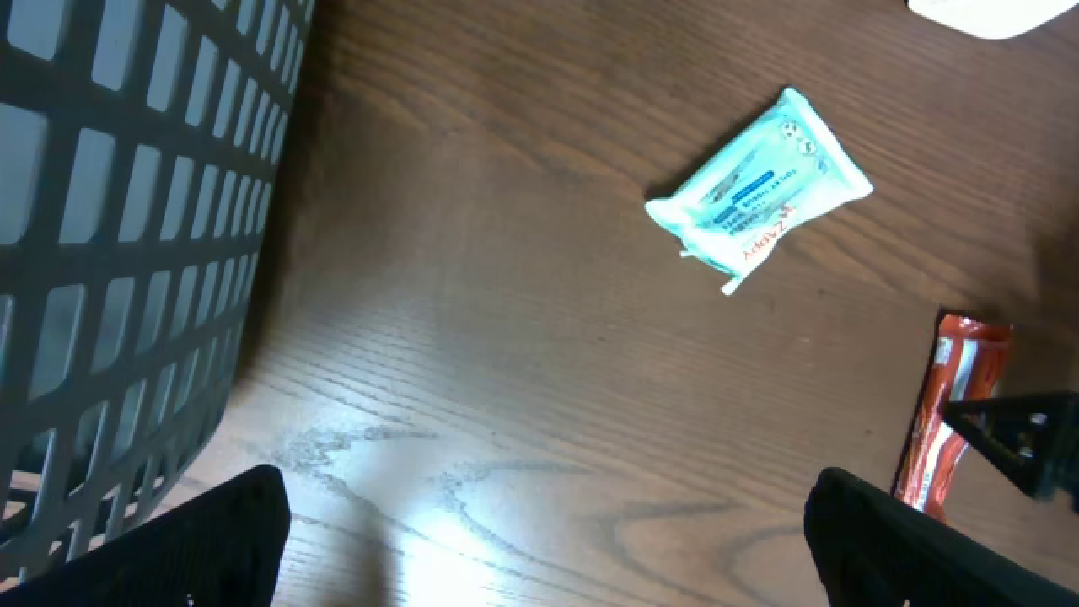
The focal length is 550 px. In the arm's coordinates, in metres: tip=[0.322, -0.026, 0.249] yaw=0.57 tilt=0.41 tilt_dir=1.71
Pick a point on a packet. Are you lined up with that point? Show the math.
Packet: at (781, 176)
Going straight down, the gripper lands at: (470, 322)
Error right in the image ≈ 0.189 m
Error up in the image ≈ 0.094 m
Image right, in the arm's axes = (cos(yaw), sin(yaw)) = (cos(0.57), sin(0.57)) = (0.842, 0.540)
Image up, in the arm's axes = (-sin(yaw), cos(yaw)) = (-0.540, 0.842)
Move = error right · image right + error up · image up = 0.189 · (0.842, 0.540) + 0.094 · (-0.540, 0.842) = (0.108, 0.181) m
New position = tip + move = (0.322, -0.026) + (0.108, 0.181) = (0.430, 0.155) m
Distance to move = √(0.108² + 0.181²) = 0.211 m
Lined up (within 0.02 m)? 0.211 ≥ 0.02, so no
